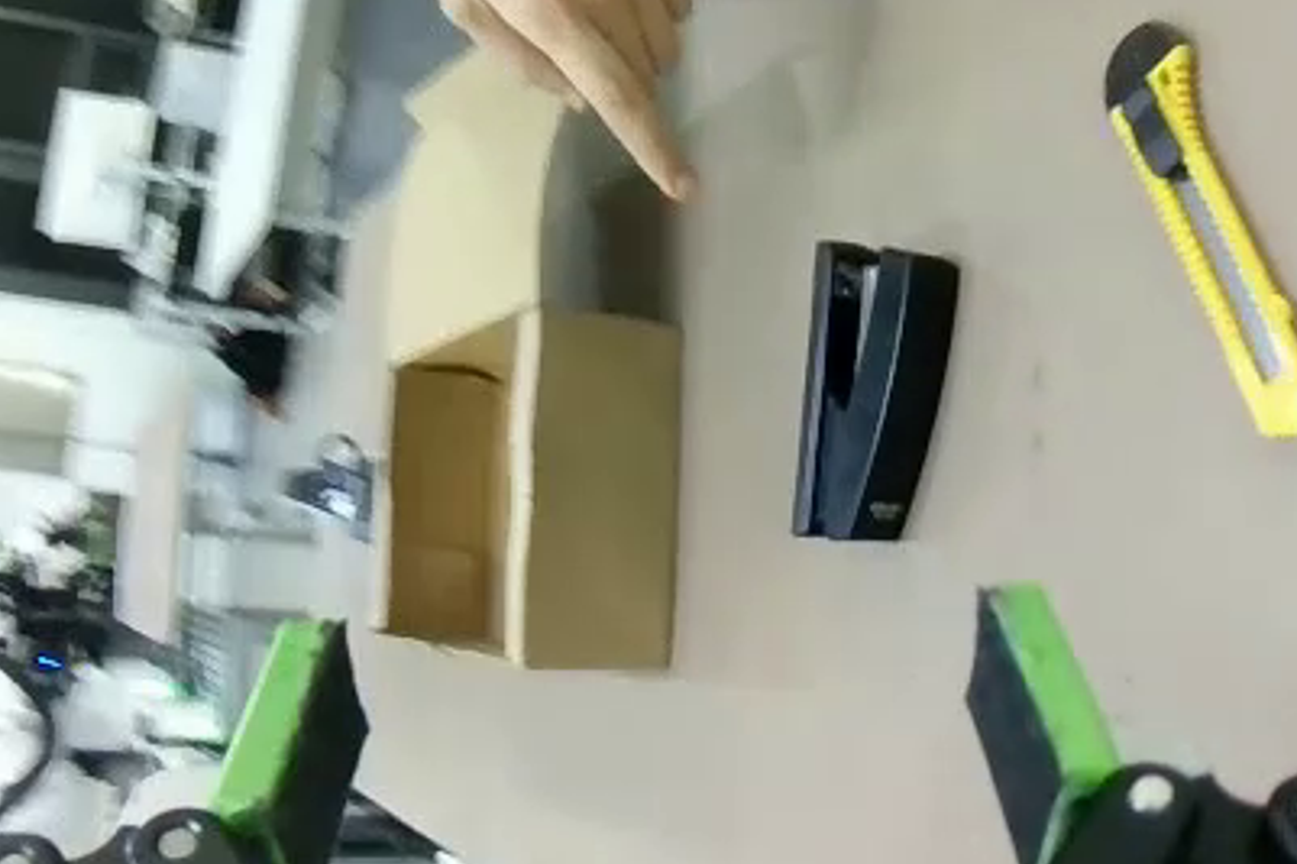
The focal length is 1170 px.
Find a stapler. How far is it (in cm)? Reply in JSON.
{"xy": [874, 389], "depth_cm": 42.6}
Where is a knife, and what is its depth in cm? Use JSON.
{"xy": [1220, 237], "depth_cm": 32.6}
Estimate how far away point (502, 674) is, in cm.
74.8
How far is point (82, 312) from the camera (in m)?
5.707
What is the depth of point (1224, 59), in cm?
33.6
